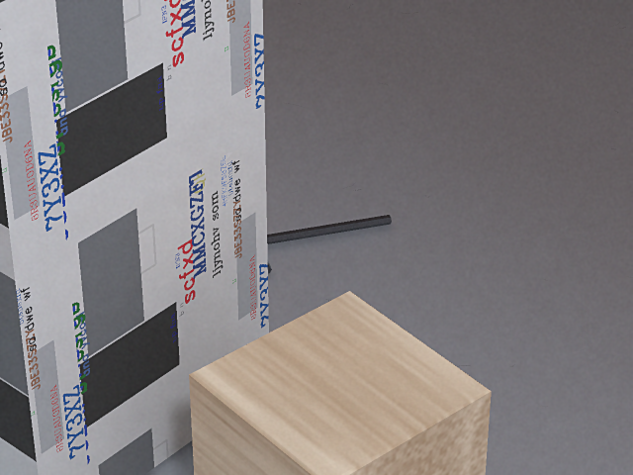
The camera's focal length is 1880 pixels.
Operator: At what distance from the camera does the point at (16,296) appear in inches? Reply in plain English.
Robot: Approximately 18.6 inches.
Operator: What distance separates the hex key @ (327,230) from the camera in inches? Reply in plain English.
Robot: It's about 25.3 inches away.
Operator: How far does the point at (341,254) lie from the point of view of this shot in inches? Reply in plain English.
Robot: The point at (341,254) sits about 25.0 inches away.
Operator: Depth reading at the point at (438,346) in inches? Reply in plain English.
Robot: The point at (438,346) sits about 23.5 inches away.
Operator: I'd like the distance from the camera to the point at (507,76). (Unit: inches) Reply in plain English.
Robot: It's 28.7 inches away.
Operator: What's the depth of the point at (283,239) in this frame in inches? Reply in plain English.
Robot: 25.2 inches, roughly.
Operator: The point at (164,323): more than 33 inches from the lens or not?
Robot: No.
